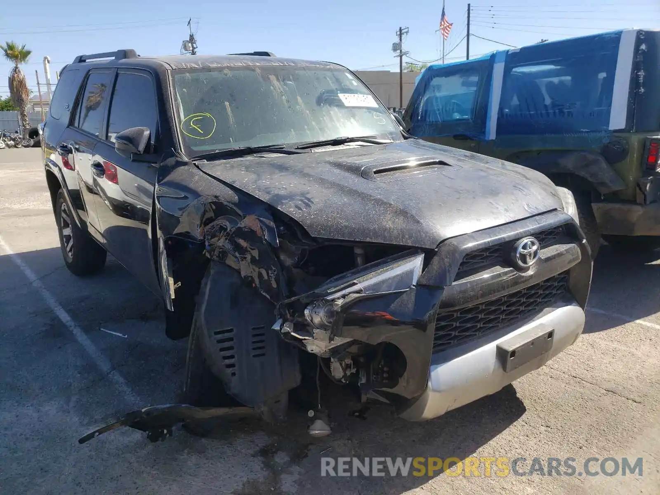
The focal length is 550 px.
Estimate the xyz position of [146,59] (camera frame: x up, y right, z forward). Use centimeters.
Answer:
(135, -132, 391)

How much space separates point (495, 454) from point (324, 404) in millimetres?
898

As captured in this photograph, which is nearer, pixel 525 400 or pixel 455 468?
pixel 455 468

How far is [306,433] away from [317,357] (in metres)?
0.59

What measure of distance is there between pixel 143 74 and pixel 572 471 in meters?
3.53

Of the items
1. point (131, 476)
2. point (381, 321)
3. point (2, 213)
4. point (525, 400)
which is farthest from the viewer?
point (2, 213)

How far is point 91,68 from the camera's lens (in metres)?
4.86

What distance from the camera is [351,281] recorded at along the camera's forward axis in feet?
7.22

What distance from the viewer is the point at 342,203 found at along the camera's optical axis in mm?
2527

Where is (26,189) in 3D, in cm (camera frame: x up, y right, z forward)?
(132, -699, 1255)

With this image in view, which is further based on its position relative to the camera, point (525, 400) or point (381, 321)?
point (525, 400)

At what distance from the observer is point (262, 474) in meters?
2.63

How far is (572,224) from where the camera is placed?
9.29 ft

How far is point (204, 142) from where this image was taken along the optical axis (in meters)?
3.34

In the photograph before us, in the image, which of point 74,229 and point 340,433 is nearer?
point 340,433

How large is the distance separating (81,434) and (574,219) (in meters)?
2.96

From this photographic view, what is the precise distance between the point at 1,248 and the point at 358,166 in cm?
614

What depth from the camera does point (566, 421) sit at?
3.00 m

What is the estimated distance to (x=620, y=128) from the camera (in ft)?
15.3

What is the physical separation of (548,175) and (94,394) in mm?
4228

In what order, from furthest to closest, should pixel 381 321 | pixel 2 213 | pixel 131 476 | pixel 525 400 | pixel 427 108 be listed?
pixel 2 213 → pixel 427 108 → pixel 525 400 → pixel 131 476 → pixel 381 321

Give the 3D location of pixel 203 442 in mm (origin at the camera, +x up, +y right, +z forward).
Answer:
(-1036, -672, 2900)

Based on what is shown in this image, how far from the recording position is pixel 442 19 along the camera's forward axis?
34.2 m
